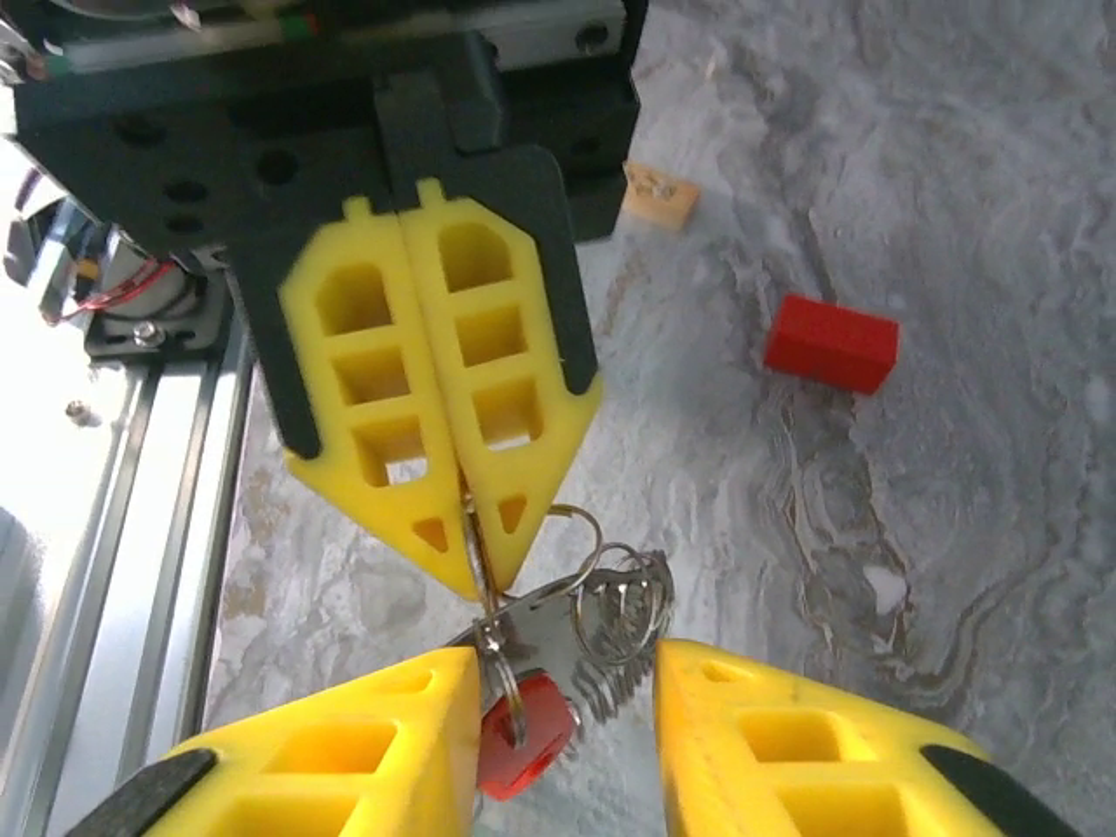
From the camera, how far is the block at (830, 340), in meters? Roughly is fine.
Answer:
around 0.34 m
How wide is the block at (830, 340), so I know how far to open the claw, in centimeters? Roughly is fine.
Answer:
around 4 cm
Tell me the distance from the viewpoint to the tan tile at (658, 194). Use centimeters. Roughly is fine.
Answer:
around 42 cm
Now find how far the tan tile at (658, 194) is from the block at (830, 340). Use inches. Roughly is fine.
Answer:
around 6 in
